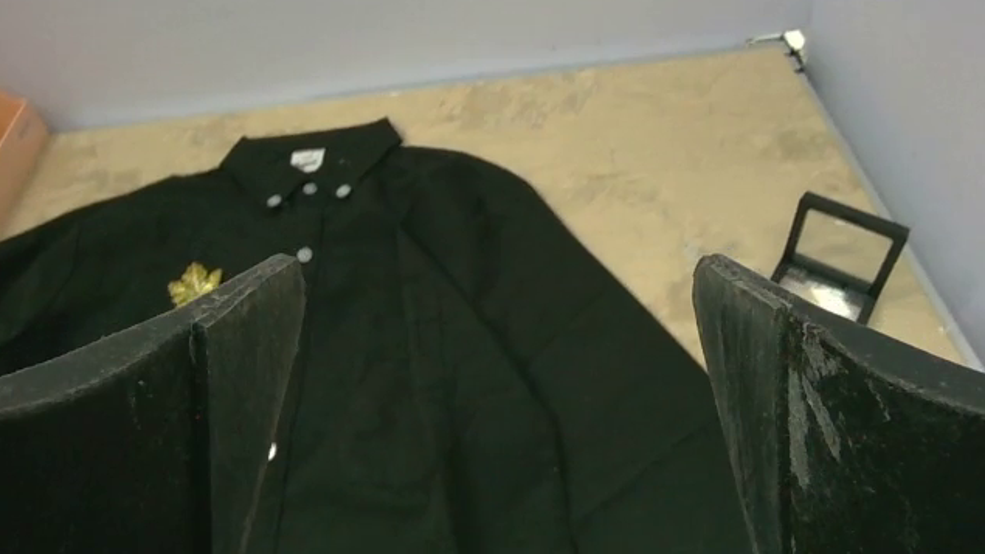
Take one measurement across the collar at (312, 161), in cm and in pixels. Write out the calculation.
Real span ≈ 15.5 cm
Edges: (226, 173), (387, 151)
Span in the image = √((387 - 226)² + (173 - 151)²) = 162 px
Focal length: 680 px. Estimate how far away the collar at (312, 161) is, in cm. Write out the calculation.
Depth = focal length × real span / span in the image = 680 × 15.5 / 162 = 65.1 cm
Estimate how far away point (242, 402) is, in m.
0.115
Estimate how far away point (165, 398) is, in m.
0.089
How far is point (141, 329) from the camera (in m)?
0.100
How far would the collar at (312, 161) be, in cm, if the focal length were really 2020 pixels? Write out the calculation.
Depth = focal length × real span / span in the image = 2020 × 15.5 / 162 = 193.3 cm
